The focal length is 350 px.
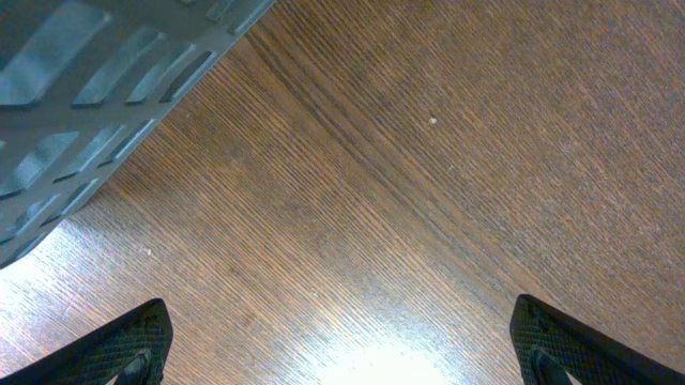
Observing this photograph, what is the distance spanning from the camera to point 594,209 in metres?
0.191

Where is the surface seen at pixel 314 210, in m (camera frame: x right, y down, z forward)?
(-0.016, 0.009, 0.194)

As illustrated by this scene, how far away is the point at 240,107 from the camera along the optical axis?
184 millimetres

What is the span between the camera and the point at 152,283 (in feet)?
0.671

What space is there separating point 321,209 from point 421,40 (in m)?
0.102

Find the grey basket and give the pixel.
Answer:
(95, 76)

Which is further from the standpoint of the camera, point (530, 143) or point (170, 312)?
point (170, 312)

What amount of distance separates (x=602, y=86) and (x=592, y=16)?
1.37 inches

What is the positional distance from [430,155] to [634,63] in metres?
0.112

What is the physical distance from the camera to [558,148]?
0.606 feet

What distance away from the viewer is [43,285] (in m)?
0.206

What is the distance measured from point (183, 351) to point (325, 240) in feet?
0.376

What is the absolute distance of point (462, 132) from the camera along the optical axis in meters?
0.184

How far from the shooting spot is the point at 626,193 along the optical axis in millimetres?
188

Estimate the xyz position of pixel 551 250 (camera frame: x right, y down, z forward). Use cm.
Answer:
(11.8, 3.2, 19.6)

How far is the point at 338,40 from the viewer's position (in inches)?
6.94

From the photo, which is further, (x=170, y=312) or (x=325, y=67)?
(x=170, y=312)
